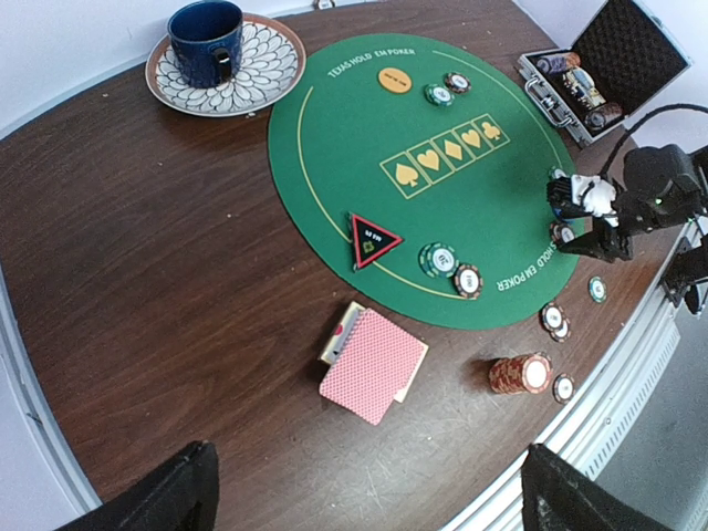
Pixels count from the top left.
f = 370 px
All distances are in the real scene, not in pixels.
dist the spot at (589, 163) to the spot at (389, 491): 61 cm
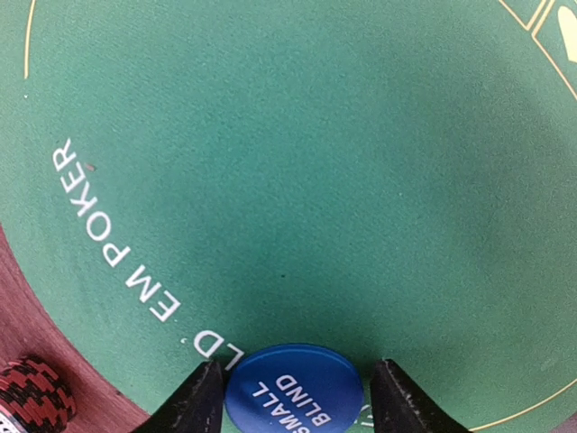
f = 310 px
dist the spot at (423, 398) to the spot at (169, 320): 8 cm
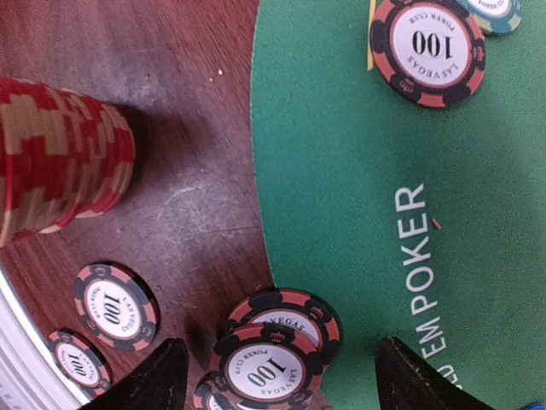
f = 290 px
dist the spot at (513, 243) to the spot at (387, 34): 9 cm
